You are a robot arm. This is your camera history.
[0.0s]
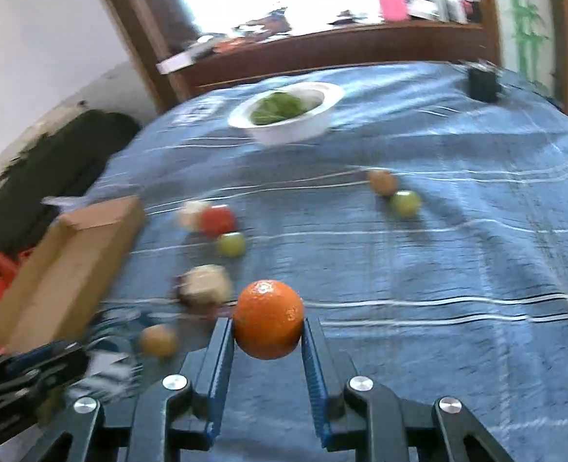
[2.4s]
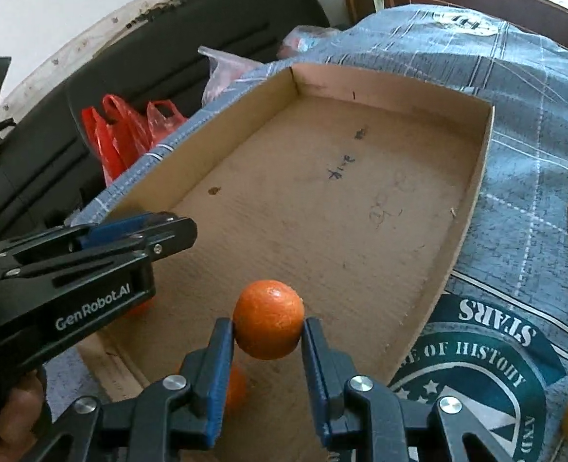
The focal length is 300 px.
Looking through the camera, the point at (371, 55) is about 28 centimeters away.
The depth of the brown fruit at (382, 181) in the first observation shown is 26 centimeters.
